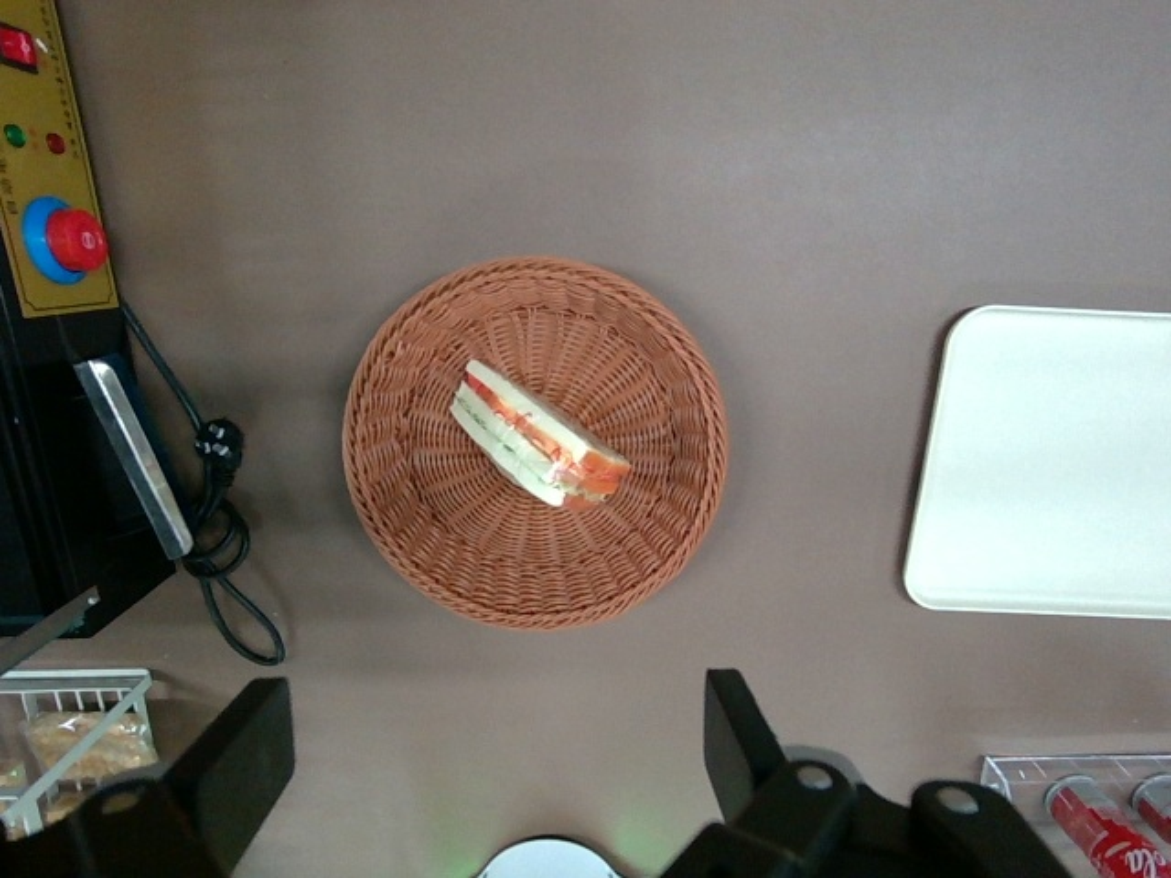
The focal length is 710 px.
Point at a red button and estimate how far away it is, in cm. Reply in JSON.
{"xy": [55, 220], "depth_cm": 45.8}
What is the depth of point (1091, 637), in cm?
63.6
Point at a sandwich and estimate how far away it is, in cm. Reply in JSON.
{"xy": [535, 441], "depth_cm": 48.7}
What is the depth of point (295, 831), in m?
0.702
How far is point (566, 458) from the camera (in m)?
0.470
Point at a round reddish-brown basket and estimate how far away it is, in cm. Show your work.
Location: (412, 531)
Opposite edges: (343, 443), (727, 443)
Size in pixels = 727 − 343 = 384 px
True size ≈ 29.0 cm
Depth = focal length × true size ÷ size in pixels = 710 × 29.0 ÷ 384 = 53.6 cm
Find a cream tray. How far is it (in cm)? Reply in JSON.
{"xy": [1052, 460], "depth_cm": 59.0}
